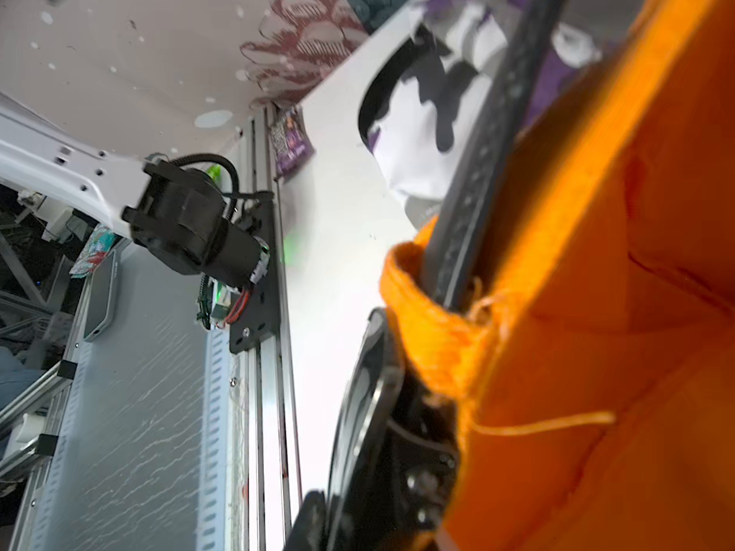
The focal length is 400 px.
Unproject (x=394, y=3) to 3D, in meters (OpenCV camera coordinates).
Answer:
(0.039, -0.378, 0.601)

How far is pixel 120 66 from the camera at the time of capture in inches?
23.47

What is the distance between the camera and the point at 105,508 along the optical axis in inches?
18.82

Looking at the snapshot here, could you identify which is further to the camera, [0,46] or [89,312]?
[89,312]

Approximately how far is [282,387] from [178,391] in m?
0.18

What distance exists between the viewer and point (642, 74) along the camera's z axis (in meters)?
0.05

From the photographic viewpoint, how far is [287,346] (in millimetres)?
408

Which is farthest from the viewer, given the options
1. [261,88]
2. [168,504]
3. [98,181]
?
[261,88]

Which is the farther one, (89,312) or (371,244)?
(89,312)

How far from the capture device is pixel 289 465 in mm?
344

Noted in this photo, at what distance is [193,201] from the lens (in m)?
0.39

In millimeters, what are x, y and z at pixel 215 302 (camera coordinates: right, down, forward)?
(-197, 32, 506)

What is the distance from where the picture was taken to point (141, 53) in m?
0.59

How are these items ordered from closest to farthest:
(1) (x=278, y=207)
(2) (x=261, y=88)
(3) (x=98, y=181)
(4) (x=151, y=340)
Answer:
1. (3) (x=98, y=181)
2. (1) (x=278, y=207)
3. (4) (x=151, y=340)
4. (2) (x=261, y=88)

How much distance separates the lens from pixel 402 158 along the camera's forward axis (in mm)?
358

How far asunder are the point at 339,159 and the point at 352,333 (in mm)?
220

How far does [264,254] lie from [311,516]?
16.28 inches

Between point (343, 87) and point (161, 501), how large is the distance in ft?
1.72

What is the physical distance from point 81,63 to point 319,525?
736 millimetres

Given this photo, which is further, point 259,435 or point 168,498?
point 168,498

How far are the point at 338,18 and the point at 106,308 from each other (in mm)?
611

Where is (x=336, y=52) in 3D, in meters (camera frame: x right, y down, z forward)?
(-0.050, -0.328, 0.632)

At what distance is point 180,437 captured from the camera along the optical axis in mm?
446
